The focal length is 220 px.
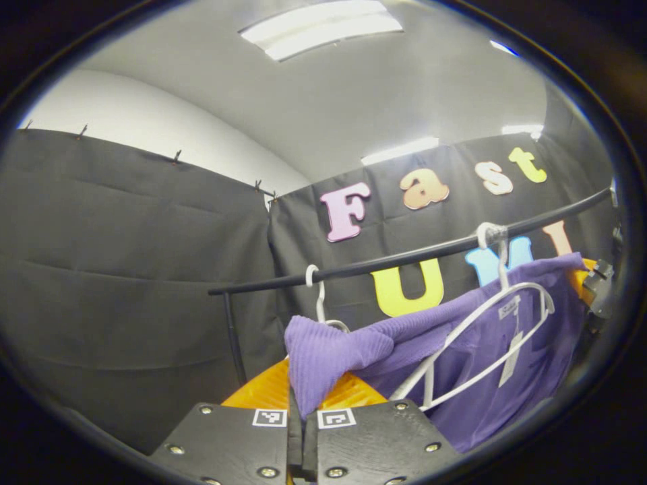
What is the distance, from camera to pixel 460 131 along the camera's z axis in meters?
1.850

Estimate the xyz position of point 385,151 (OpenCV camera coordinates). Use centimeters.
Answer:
(86.2, -137.2, 259.3)

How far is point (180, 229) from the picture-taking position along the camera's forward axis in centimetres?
82.2

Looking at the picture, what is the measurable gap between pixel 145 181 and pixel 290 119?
6.293ft

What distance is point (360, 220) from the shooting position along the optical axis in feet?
3.504

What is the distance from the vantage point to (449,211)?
2.804ft

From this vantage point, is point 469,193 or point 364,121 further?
point 364,121

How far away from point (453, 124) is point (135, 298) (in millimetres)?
3106

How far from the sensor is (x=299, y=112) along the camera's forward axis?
197.6 centimetres

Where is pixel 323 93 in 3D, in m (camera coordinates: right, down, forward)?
(0.064, -1.724, 1.714)

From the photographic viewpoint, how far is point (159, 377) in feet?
1.527

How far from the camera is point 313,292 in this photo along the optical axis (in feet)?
3.197

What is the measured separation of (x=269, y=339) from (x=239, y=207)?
857 mm

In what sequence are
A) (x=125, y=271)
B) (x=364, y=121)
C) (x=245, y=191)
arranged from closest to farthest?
(x=125, y=271), (x=245, y=191), (x=364, y=121)

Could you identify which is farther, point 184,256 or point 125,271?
point 184,256

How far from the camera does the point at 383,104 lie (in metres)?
1.788

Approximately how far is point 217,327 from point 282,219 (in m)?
0.790
